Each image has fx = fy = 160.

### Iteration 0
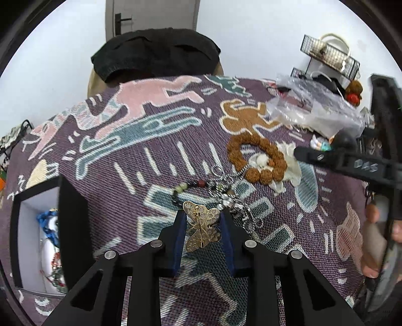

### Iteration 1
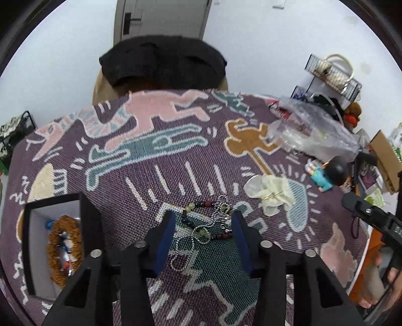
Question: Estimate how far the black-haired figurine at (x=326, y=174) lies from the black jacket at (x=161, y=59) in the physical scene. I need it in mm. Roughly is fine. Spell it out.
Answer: Five hundred ninety-two millimetres.

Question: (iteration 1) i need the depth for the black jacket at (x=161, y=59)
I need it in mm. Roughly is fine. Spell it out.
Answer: Four hundred sixteen millimetres.

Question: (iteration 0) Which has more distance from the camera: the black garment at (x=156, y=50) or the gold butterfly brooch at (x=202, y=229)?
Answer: The black garment.

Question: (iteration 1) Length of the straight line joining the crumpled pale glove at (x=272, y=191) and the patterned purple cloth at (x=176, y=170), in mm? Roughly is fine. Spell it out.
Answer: One hundred fifty-one millimetres.

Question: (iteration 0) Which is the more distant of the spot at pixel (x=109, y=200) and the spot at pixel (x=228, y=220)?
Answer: The spot at pixel (x=109, y=200).

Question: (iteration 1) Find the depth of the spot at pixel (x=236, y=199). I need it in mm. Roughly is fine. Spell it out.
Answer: Two hundred twenty-three millimetres.

